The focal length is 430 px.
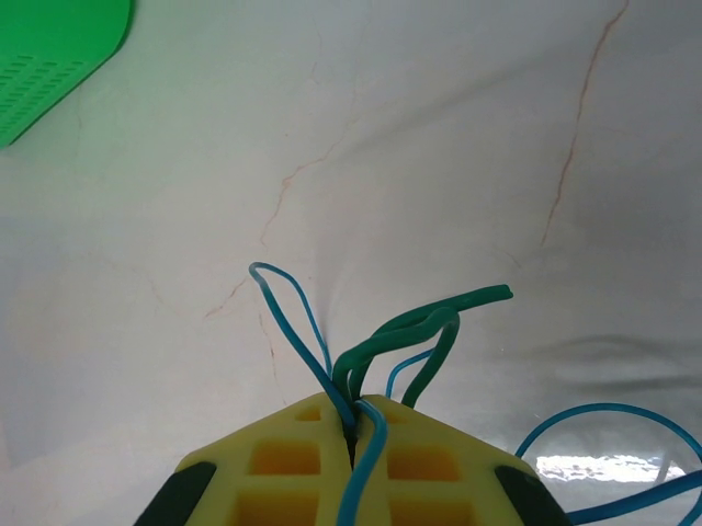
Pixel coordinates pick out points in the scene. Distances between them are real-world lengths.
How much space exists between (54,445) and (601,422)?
35.8 cm

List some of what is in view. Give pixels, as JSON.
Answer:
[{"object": "tangled cables", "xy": [472, 298]}]

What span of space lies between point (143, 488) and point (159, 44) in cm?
25.3

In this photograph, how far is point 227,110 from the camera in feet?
0.635

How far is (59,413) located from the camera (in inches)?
12.04

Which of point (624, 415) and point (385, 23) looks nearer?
point (624, 415)

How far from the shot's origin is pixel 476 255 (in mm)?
143

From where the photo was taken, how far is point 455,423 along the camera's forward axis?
5.98 inches

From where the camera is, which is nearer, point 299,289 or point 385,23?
point 385,23

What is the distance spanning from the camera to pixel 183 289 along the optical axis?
22.2 cm

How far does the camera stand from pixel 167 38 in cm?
21.0

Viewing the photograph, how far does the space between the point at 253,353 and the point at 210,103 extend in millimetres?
118

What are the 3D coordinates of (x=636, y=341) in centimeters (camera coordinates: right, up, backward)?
(8.2, -2.2, -12.1)

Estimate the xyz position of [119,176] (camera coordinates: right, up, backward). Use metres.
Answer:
(-0.129, 0.048, -0.241)

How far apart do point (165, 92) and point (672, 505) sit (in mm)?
257

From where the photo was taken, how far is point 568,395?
0.132 meters

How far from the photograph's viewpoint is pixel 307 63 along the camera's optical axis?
0.555 ft

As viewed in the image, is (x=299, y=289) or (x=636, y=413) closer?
(x=636, y=413)
